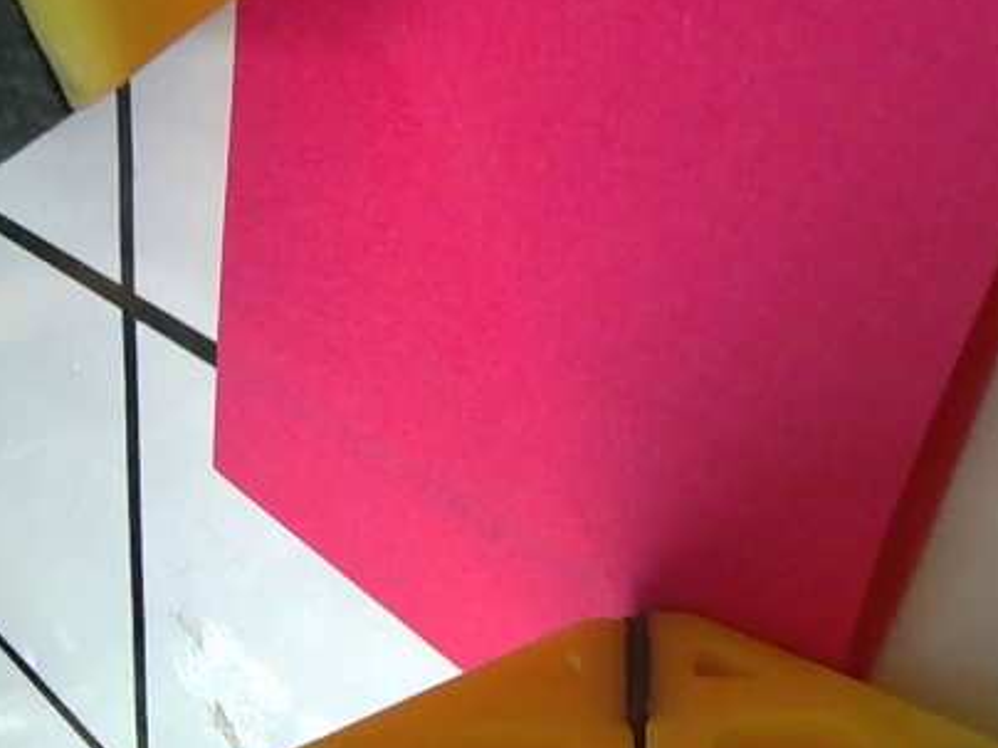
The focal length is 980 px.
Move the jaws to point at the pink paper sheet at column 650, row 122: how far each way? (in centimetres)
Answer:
0.1 cm right, 5.0 cm up
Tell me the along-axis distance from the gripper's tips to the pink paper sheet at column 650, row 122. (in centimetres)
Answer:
1.4 cm
